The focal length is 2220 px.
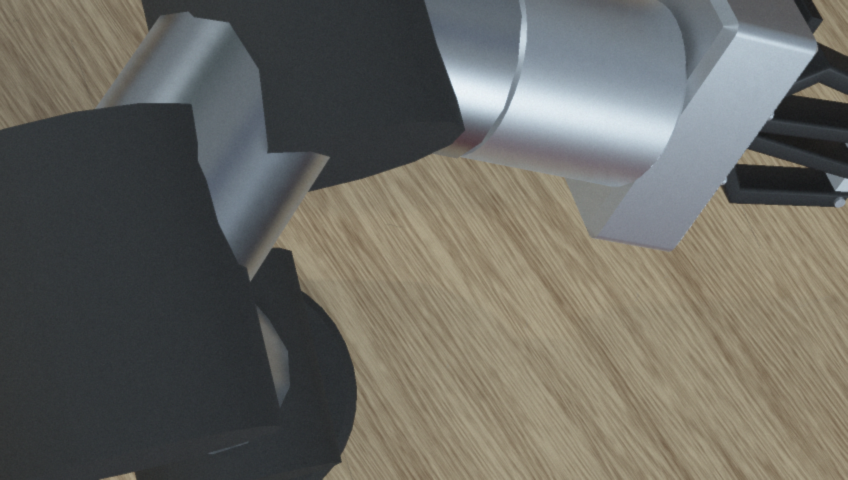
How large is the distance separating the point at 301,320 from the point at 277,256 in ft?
0.11

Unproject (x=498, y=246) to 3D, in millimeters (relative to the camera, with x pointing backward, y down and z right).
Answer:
(-1192, 3, 40)

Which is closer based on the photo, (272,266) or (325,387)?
(272,266)

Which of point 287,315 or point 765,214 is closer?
point 287,315

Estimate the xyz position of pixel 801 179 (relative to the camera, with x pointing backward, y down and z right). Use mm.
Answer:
(-890, -24, 151)

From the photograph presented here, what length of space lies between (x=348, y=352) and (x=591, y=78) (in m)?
0.40

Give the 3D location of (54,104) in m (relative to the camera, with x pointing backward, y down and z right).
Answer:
(-1.202, -0.073, -0.200)

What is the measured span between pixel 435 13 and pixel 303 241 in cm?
45.5

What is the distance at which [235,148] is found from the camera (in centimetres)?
70.5

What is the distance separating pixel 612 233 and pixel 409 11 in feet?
0.51

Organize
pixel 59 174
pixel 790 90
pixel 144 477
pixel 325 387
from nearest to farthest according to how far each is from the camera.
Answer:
pixel 59 174 → pixel 790 90 → pixel 144 477 → pixel 325 387

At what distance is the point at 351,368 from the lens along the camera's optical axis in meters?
1.15

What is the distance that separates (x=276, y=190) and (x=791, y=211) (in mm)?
537

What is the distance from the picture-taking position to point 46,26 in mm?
1208

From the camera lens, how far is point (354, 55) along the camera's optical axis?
71.5 cm

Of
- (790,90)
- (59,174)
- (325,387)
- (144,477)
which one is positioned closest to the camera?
(59,174)

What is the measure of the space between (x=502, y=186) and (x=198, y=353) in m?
0.54

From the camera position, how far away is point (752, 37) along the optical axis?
790 millimetres

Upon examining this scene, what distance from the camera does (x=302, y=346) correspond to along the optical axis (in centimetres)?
104.6

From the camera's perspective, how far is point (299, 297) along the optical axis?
106.4 centimetres

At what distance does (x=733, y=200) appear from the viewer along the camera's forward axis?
2.875ft

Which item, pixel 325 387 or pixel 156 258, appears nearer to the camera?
pixel 156 258

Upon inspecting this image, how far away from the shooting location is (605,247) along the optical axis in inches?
46.91
